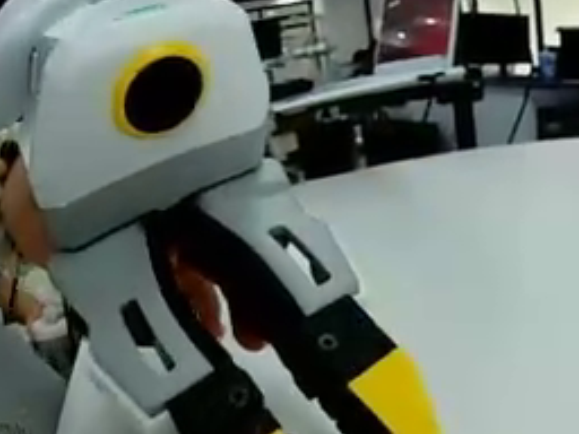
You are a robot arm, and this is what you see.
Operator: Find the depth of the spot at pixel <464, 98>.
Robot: 707 mm
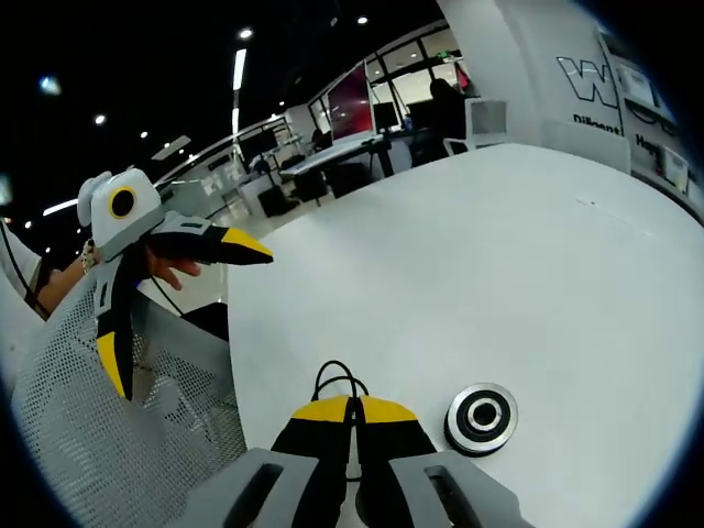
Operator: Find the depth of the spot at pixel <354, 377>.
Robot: 162 mm
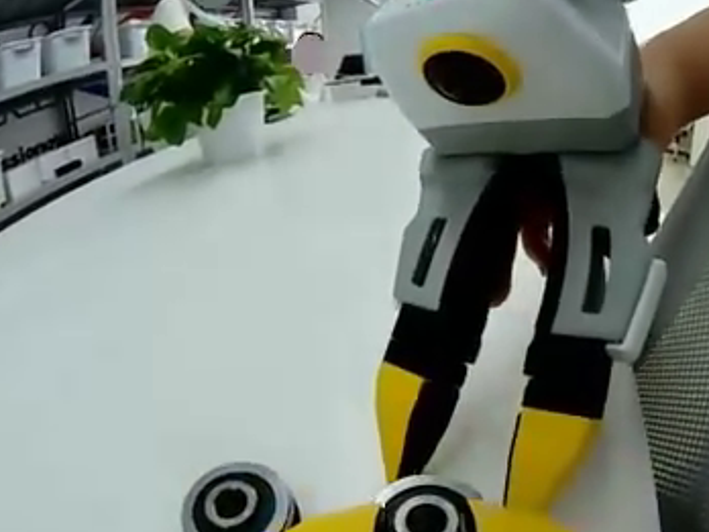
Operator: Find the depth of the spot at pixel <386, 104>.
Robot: 1463 mm
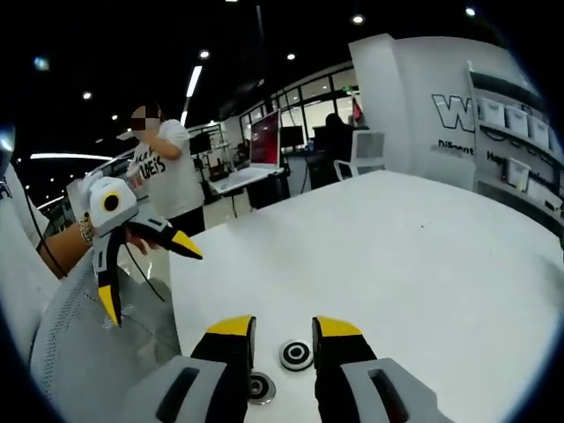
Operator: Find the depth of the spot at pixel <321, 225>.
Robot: 494 mm
